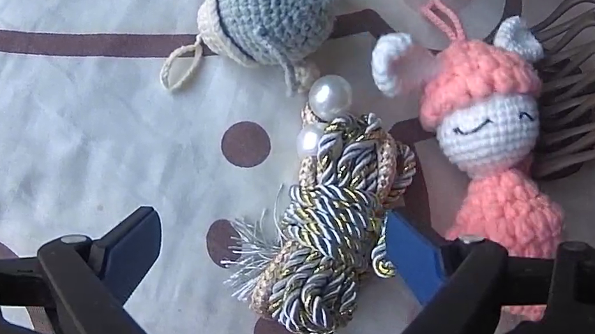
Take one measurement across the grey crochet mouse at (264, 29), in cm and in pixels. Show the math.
True size ≈ 5.1 cm
Edge pixels: (201, 1), (315, 52)
Size in the image = √((315 - 201)² + (52 - 1)²) = 125 px
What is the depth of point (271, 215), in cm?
20.0
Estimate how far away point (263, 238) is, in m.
0.196
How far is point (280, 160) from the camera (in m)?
0.208
